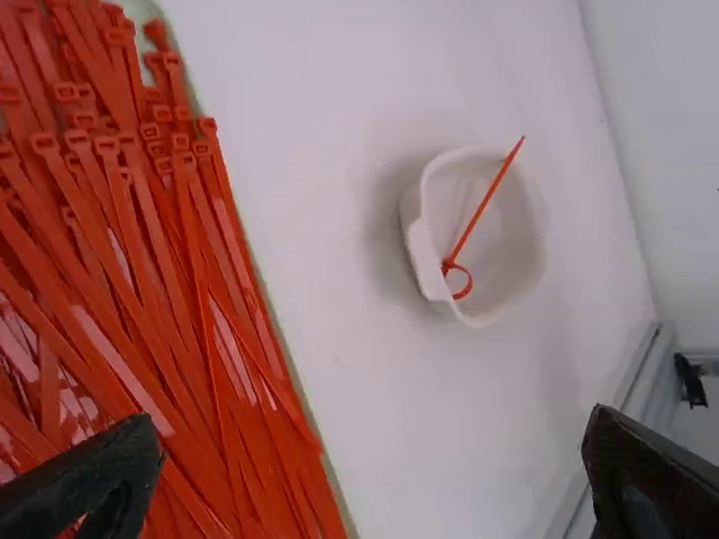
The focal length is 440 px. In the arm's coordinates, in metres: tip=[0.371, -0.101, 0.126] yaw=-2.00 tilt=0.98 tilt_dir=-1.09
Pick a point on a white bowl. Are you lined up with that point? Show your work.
White bowl: pixel (502, 253)
Where the gripper would land, going straight down: (147, 409)
Gap right in the picture ~ 0.331 m
Gap up in the picture ~ 0.148 m
Picture right, in the arm's axes = (cos(yaw), sin(yaw)) = (cos(-2.00), sin(-2.00)) = (-0.416, -0.909)
Picture up, in the arm's axes = (-sin(yaw), cos(yaw)) = (0.909, -0.416)
Move = gap right * picture right + gap up * picture up = 0.331 * (-0.416, -0.909) + 0.148 * (0.909, -0.416) = (-0.003, -0.362) m
Target = tip + move = (0.371, -0.101) + (-0.003, -0.362) = (0.368, -0.463) m
Distance to move = sqrt((-0.003)**2 + (-0.362)**2) = 0.362 m
Lined up (within 0.02 m)? 0.362 >= 0.02, so no
